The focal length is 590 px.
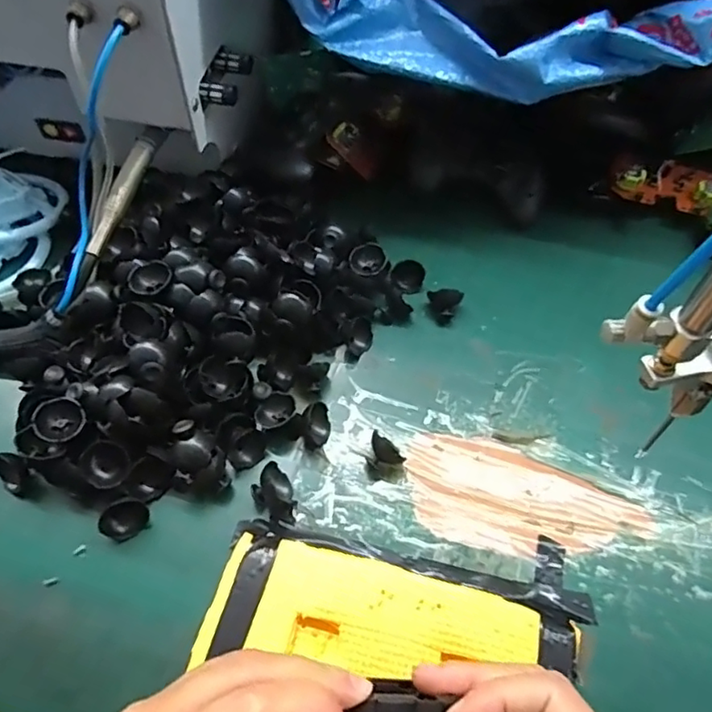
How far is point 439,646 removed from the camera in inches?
12.07

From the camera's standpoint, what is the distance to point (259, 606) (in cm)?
31.5

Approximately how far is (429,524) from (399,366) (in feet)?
0.38

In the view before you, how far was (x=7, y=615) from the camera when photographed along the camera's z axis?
0.33 m

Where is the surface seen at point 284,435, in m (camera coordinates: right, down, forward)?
(-0.047, 0.053, 0.392)

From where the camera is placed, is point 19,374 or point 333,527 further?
point 19,374

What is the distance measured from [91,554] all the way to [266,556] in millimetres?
105

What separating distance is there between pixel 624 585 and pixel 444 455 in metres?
0.13

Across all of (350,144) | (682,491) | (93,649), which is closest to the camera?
(93,649)

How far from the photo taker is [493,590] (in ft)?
1.11

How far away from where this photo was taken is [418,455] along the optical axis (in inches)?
15.08

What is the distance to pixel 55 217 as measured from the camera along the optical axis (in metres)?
0.48

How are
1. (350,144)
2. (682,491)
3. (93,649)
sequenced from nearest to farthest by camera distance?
(93,649) → (682,491) → (350,144)

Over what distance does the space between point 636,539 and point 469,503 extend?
0.10m

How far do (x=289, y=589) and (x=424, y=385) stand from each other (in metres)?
0.17

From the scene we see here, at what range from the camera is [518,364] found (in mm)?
426

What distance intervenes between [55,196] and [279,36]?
0.807 ft

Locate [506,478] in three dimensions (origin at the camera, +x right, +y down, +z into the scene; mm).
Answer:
(96, 78, 378)

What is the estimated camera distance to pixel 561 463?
38.5cm

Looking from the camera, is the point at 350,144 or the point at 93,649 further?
the point at 350,144

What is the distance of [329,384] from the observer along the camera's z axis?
1.348 ft

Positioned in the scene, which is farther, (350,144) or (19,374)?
(350,144)

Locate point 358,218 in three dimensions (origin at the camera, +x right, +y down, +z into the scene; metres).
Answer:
(0.002, -0.112, 0.480)
